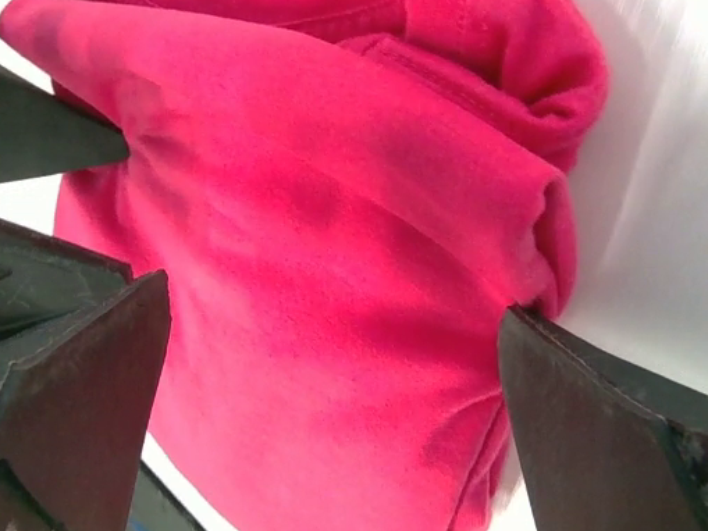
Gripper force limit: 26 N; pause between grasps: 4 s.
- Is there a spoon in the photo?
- No, there is no spoon in view.
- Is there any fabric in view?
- Yes, there is.
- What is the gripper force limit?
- The gripper force limit is 26 N.
- Which one is farther, camera-wise: the point at (x=181, y=417) or the shirt located at (x=330, y=245)?
- The point at (x=181, y=417) lies farther out.
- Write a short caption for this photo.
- Dark gripper fingers around a folded bright pinkish-red cloth on a white surface.
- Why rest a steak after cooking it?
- Resting helps the meat hold on to its juices when it is cut.
